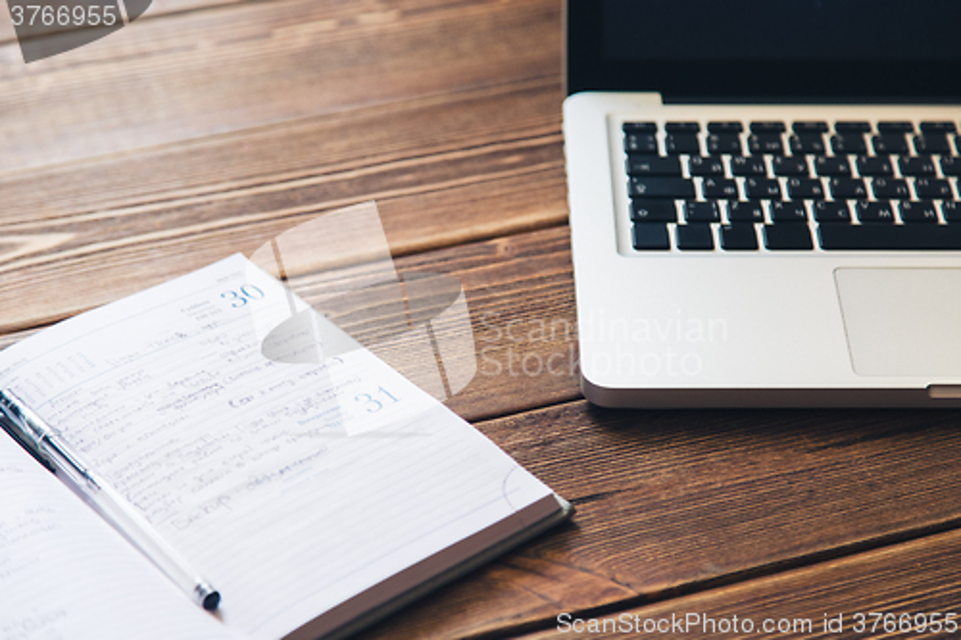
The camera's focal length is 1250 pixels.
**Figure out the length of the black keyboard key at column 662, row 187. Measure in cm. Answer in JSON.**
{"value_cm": 2.8}

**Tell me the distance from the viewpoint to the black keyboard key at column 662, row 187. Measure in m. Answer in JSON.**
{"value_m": 0.533}

